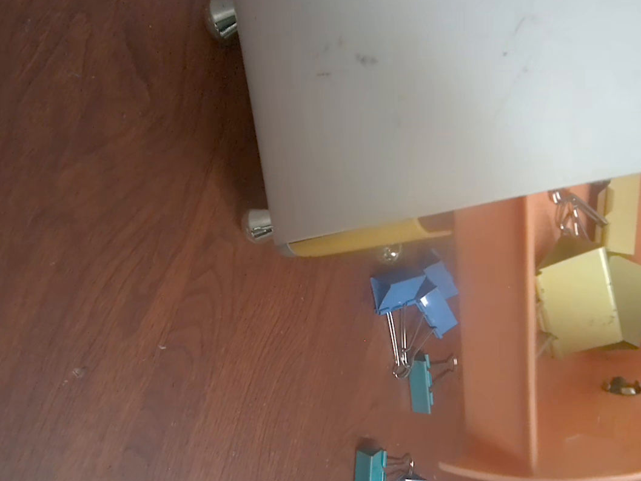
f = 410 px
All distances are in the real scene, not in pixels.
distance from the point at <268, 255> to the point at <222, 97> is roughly 104 millimeters
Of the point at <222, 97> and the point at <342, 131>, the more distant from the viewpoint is the point at <222, 97>.
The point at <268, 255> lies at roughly 304 millimeters from the camera.
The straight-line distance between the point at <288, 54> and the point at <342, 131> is 44 millimeters.
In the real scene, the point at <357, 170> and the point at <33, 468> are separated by 218 millimeters, point to point.
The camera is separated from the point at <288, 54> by 179 millimeters.
